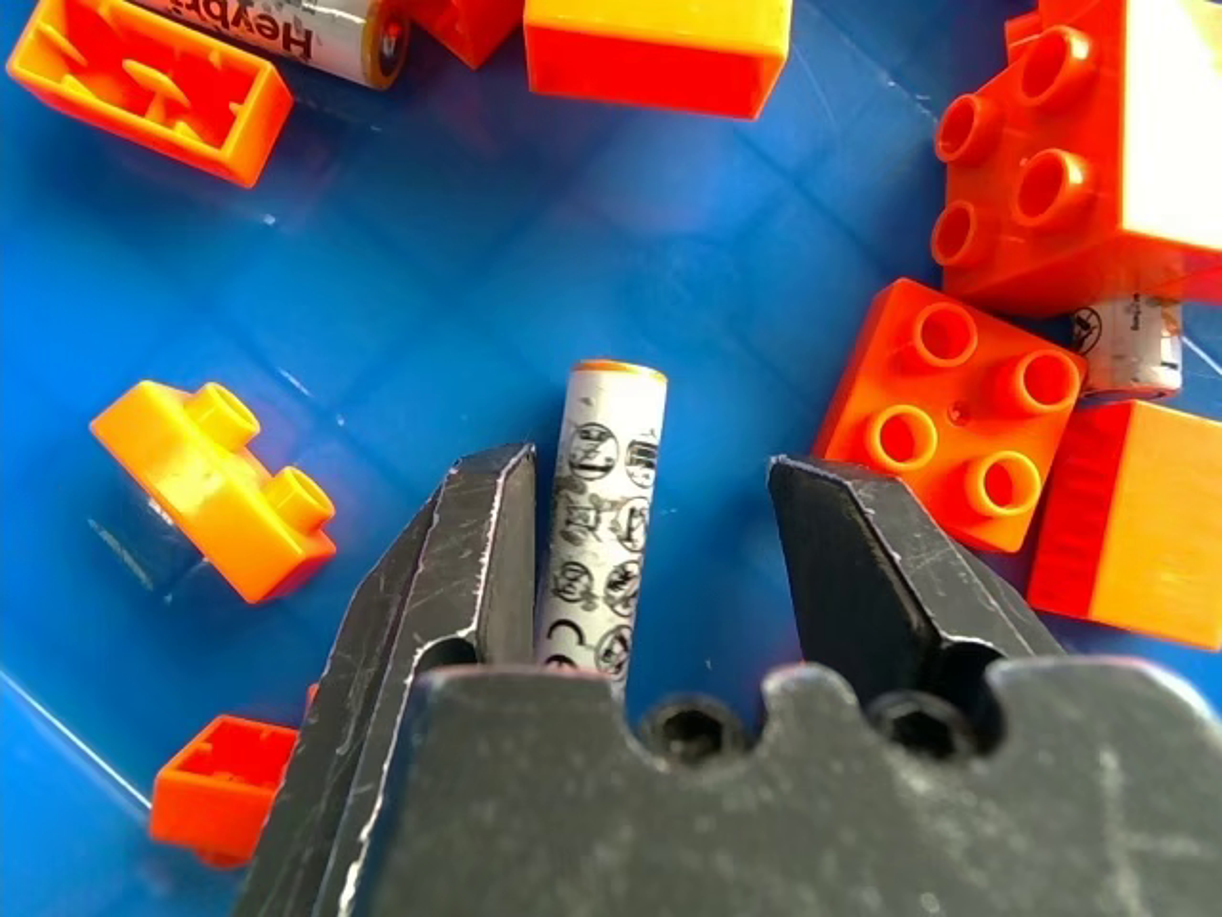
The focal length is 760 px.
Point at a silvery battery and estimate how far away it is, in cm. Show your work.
Pixel: (606, 505)
Edges: (552, 514), (646, 528)
Apparent span = √((646 − 552)² + (528 − 514)²) = 95 px
Actual span ≈ 1.2 cm
Depth = focal length × actual span / apparent span = 760 × 1.2 / 95 = 9.6 cm
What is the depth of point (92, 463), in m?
0.108
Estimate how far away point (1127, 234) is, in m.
0.084
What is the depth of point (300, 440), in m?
0.109
